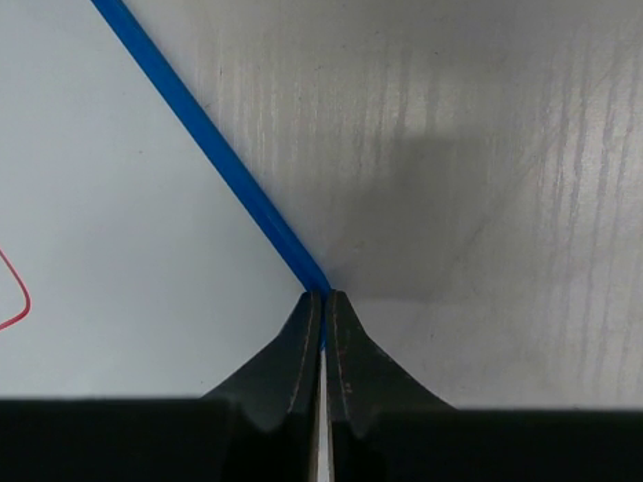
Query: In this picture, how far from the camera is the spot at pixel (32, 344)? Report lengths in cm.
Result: About 18.9 centimetres
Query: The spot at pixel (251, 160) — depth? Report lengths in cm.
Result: About 15.2 centimetres
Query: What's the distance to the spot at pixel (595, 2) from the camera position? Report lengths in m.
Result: About 0.121 metres
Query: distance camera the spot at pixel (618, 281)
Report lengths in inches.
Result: About 5.3 inches
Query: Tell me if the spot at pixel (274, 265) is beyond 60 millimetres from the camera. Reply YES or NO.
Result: YES
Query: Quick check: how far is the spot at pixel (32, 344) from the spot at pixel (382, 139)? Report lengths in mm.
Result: About 142 millimetres
